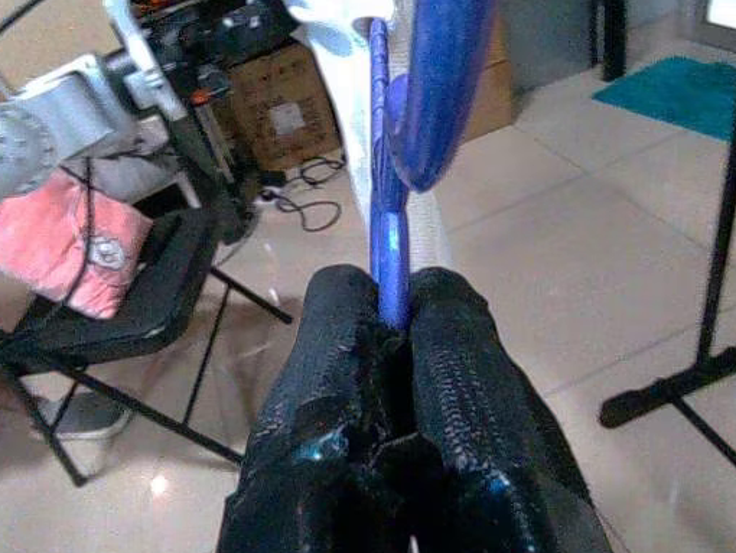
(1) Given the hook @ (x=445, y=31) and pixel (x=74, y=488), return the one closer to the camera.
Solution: hook @ (x=445, y=31)
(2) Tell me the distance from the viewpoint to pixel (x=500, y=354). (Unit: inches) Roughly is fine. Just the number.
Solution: 3
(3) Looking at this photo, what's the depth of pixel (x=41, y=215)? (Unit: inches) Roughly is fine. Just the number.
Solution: 35
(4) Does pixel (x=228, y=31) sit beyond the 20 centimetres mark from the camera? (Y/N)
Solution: Y
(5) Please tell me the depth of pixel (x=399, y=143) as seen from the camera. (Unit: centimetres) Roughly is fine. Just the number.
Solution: 6
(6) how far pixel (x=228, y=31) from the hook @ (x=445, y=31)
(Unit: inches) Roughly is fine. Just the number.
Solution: 13
